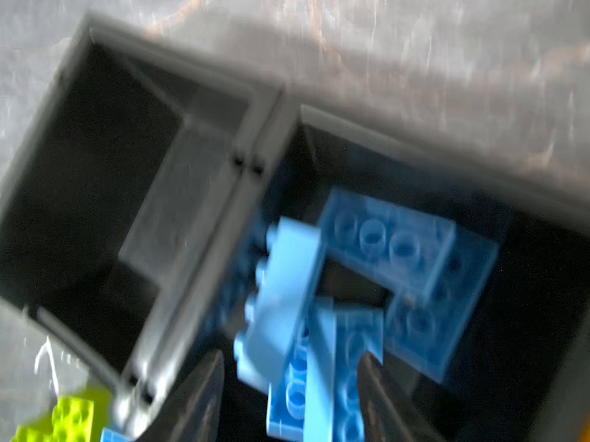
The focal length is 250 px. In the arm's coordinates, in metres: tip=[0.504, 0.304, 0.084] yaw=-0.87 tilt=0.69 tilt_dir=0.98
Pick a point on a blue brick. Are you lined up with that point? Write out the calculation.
Blue brick: pixel (393, 243)
Going straight down, the gripper lands at: (291, 355)
Gap right in the picture ≈ 0.047 m
Gap up in the picture ≈ 0.044 m
Picture right, in the arm's axes = (cos(yaw), sin(yaw)) = (cos(-0.87), sin(-0.87)) = (0.645, -0.764)
Picture up, in the arm's axes = (-sin(yaw), cos(yaw)) = (0.764, 0.645)
Move = gap right × picture right + gap up × picture up = 0.047 × (0.645, -0.764) + 0.044 × (0.764, 0.645) = (0.064, -0.008) m
New position = tip + move = (0.504, 0.304) + (0.064, -0.008) = (0.568, 0.296) m
Length of the move = √(0.064² + (-0.008)²) = 0.064 m
Lined up (within 0.02 m)? 0.064 ≥ 0.02, so no
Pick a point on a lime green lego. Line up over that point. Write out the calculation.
Lime green lego: pixel (73, 411)
Going straight down, the gripper lands at: (291, 355)
Gap right in the picture ≈ -0.160 m
Gap up in the picture ≈ -0.055 m
Picture right, in the arm's axes = (cos(yaw), sin(yaw)) = (cos(-0.87), sin(-0.87)) = (0.645, -0.764)
Picture up, in the arm's axes = (-sin(yaw), cos(yaw)) = (0.764, 0.645)
Move = gap right × picture right + gap up × picture up = -0.160 × (0.645, -0.764) + (-0.055) × (0.764, 0.645) = (-0.145, 0.087) m
New position = tip + move = (0.504, 0.304) + (-0.145, 0.087) = (0.359, 0.391) m
Length of the move = √((-0.145)² + 0.087²) = 0.169 m
Lined up before the move (within 0.02 m)? 0.169 ≥ 0.02, so no
